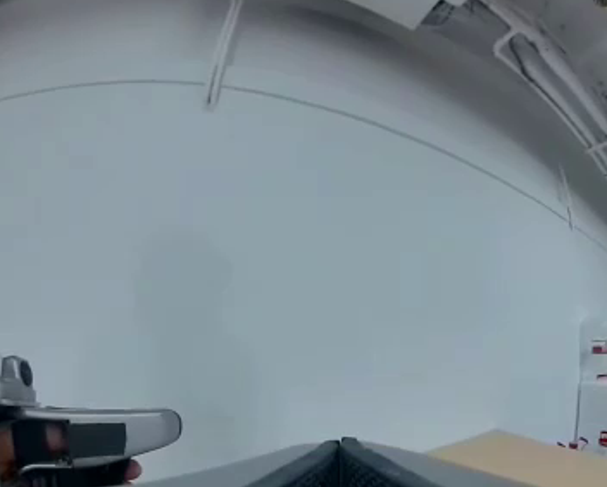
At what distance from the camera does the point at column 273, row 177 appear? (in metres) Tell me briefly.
It's roughly 0.864 m from the lens.
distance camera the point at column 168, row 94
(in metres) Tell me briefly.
Around 0.869 m.
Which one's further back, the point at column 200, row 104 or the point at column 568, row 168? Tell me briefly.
My answer is the point at column 568, row 168.
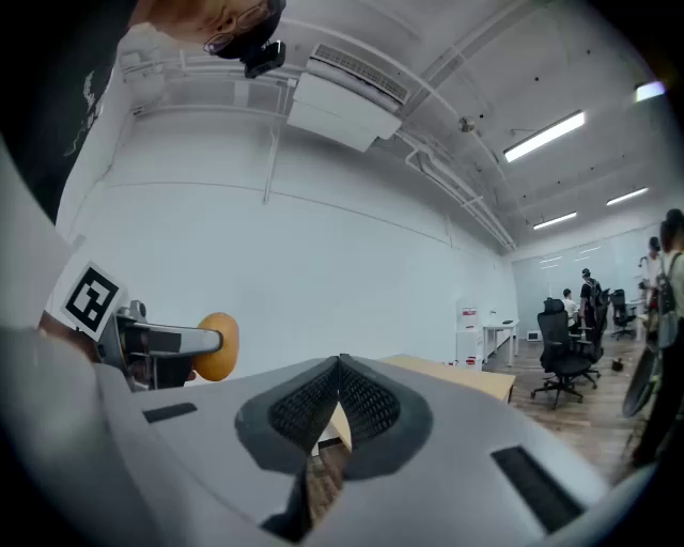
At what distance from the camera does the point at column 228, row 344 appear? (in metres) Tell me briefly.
It's roughly 0.154 m from the lens.
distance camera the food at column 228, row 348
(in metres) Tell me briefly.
Around 0.152 m.
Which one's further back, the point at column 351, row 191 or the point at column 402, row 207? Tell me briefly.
My answer is the point at column 402, row 207.
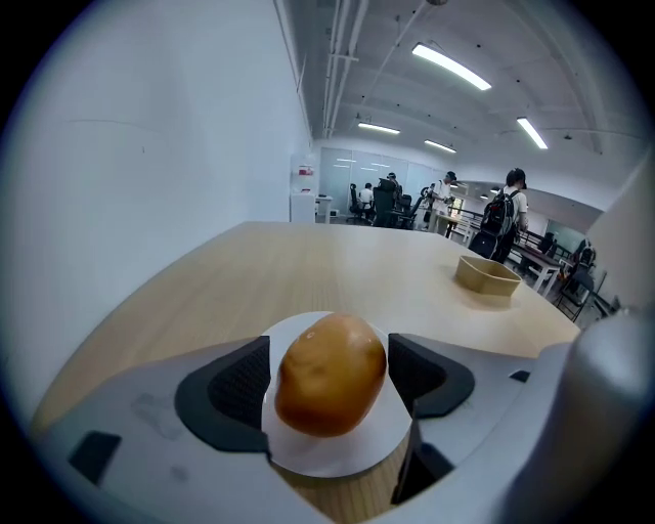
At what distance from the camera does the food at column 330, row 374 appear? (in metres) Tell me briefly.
It's roughly 0.063 m from the lens.
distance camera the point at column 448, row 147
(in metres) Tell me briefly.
Around 3.485 m.
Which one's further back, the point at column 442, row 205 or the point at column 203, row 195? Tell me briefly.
My answer is the point at column 442, row 205.
